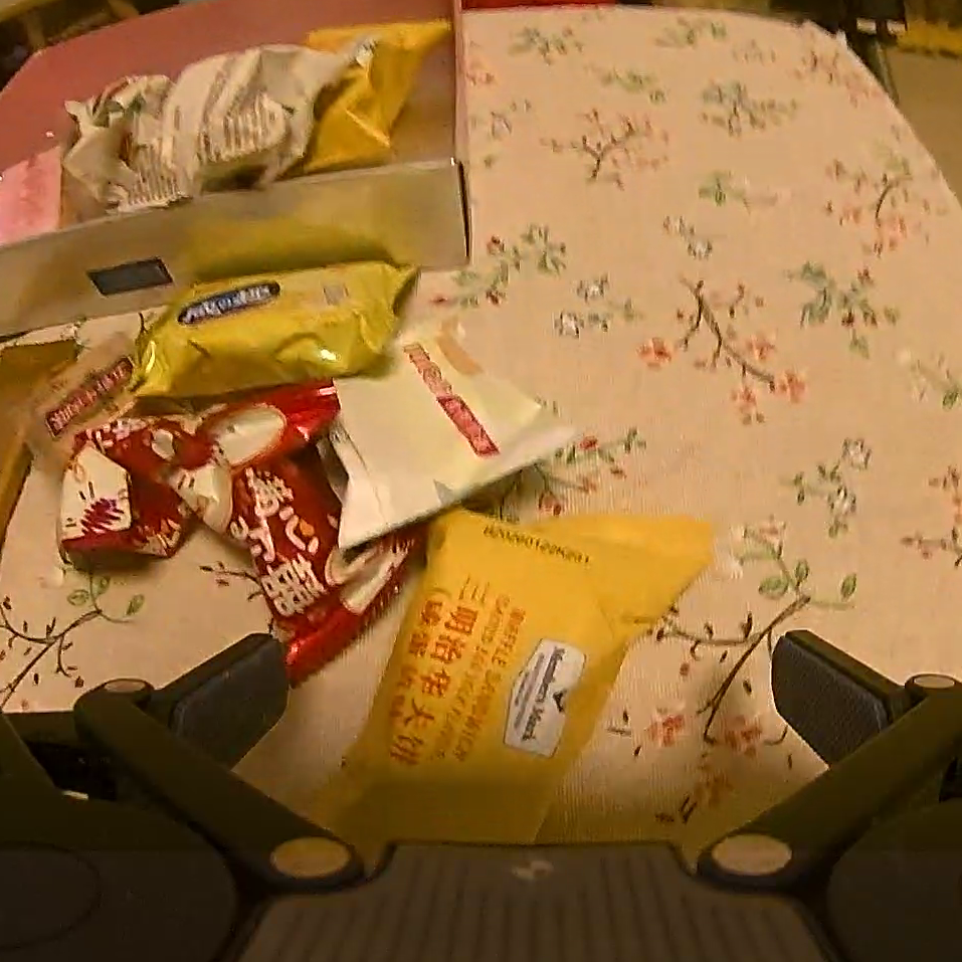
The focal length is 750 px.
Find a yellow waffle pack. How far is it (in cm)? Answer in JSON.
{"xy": [505, 676], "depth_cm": 14.2}
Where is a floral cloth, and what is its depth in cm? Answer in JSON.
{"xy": [787, 306], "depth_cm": 24.7}
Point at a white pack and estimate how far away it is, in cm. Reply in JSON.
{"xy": [433, 444], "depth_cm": 19.1}
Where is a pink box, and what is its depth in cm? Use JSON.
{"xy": [295, 240], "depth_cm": 24.0}
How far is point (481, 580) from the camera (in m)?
0.16
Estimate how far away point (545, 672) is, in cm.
14.1
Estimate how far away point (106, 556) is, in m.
0.20
